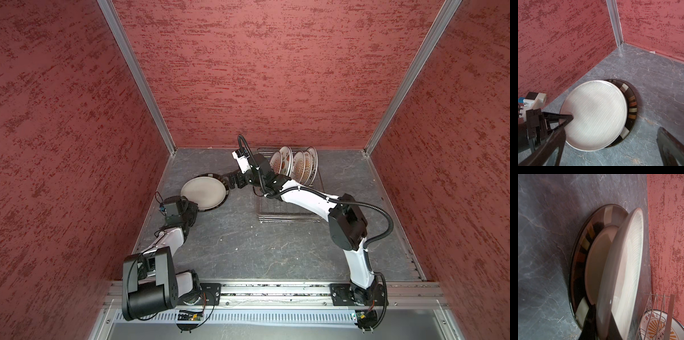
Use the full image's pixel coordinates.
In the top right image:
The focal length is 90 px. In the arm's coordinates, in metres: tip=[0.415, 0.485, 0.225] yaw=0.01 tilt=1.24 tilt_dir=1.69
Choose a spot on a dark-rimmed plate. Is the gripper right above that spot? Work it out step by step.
Dark-rimmed plate: at (632, 100)
Going straight down, the gripper lands at: (632, 157)
Error right in the picture ≈ 0.026 m
Error up in the picture ≈ 0.136 m
Picture right, in the arm's axes = (cos(yaw), sin(yaw)) = (cos(0.01), sin(0.01)) = (1.000, 0.010)
Picture up, in the arm's axes = (-sin(yaw), cos(yaw)) = (-0.010, 1.000)
Move = error right × picture right + error up × picture up = 0.026 × (1.000, 0.010) + 0.136 × (-0.010, 1.000) = (0.025, 0.136) m
Goal = tip + move = (0.415, 0.485) + (0.025, 0.136) = (0.440, 0.621) m
Length of the move = √(0.025² + 0.136²) = 0.138 m
Lined up (within 0.02 m)? 0.138 ≥ 0.02, so no
